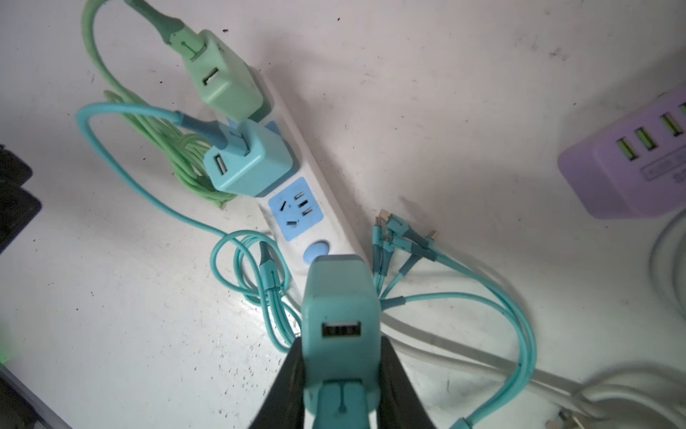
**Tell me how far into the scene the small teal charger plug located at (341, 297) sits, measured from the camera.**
7.7 cm.

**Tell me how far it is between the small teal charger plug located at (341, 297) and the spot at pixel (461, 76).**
18.2 cm.

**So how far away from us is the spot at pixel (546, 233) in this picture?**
16.3 cm.

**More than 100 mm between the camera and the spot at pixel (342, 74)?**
Yes.

